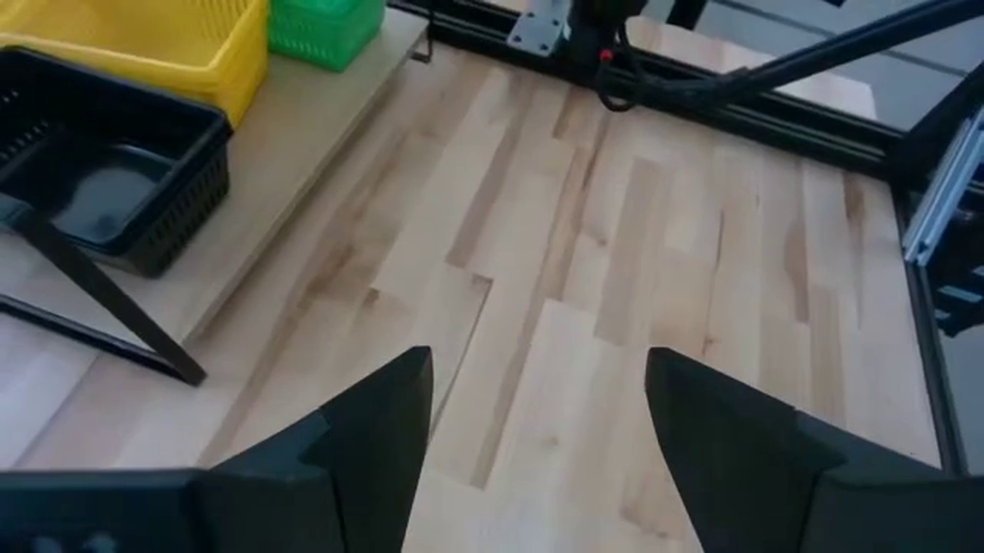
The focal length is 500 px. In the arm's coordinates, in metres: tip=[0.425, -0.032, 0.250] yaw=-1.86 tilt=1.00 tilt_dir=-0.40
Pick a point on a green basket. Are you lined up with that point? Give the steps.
Green basket: pixel (323, 29)
Spot straight below the gripper: (447, 548)
Offset right in the image ≈ -0.138 m
Offset up in the image ≈ 0.372 m
Image right, in the arm's axes = (cos(yaw), sin(yaw)) = (cos(-1.86), sin(-1.86)) = (-0.285, -0.958)
Image up, in the arm's axes = (-sin(yaw), cos(yaw)) = (0.958, -0.285)
Move = offset right × image right + offset up × image up = -0.138 × (-0.285, -0.958) + 0.372 × (0.958, -0.285) = (0.396, 0.026) m
New position = tip + move = (0.425, -0.032) + (0.396, 0.026) = (0.821, -0.006) m
Distance to move = √(0.396² + 0.026²) = 0.397 m
Lined up (within 0.02 m)? 0.397 ≥ 0.02, so no
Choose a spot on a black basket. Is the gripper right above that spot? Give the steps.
Black basket: pixel (114, 163)
Spot straight below the gripper: (447, 548)
Offset right in the image ≈ -0.263 m
Offset up in the image ≈ 0.232 m
Image right, in the arm's axes = (cos(yaw), sin(yaw)) = (cos(-1.86), sin(-1.86)) = (-0.285, -0.958)
Image up, in the arm's axes = (-sin(yaw), cos(yaw)) = (0.958, -0.285)
Move = offset right × image right + offset up × image up = -0.263 × (-0.285, -0.958) + 0.232 × (0.958, -0.285) = (0.297, 0.186) m
New position = tip + move = (0.425, -0.032) + (0.297, 0.186) = (0.722, 0.154) m
Distance to move = √(0.297² + 0.186²) = 0.350 m
Lined up (within 0.02 m)? 0.350 ≥ 0.02, so no
